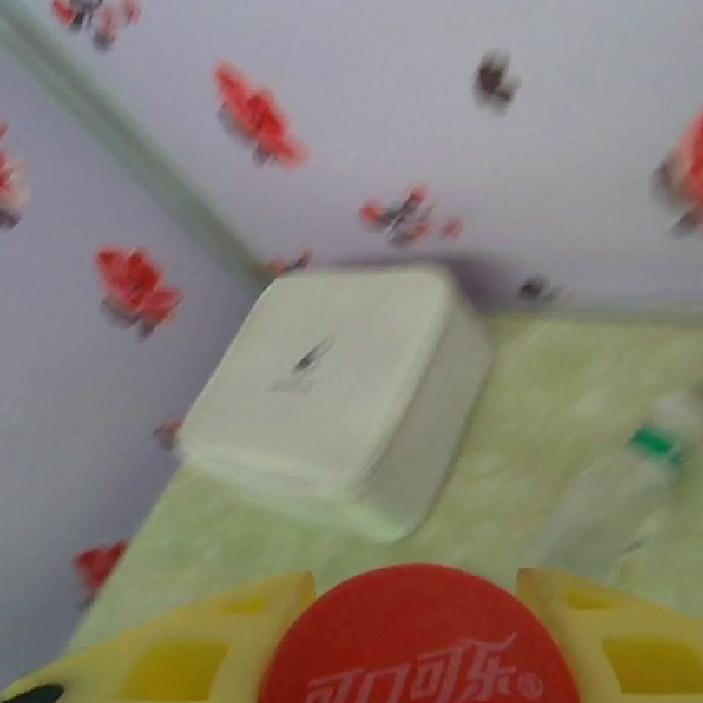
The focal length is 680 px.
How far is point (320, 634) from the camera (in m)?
0.068
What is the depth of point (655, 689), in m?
0.063
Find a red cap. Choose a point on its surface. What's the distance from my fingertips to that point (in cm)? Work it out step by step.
Where the fingertips would meet: pixel (415, 606), depth ≈ 9.3 cm
Red cap: pixel (424, 670), depth ≈ 6.4 cm
Ahead = object depth − fingertip depth = 6.4 − 9.3 = -2.9 cm
Right of the fingertips ≈ 0.0 cm
Down from the fingertips ≈ -0.5 cm
Total distance = √(ahead² + right² + down²) = √((-2.9)² + 0.0² + (-0.5)²) = 2.9 cm
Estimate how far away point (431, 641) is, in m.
0.065
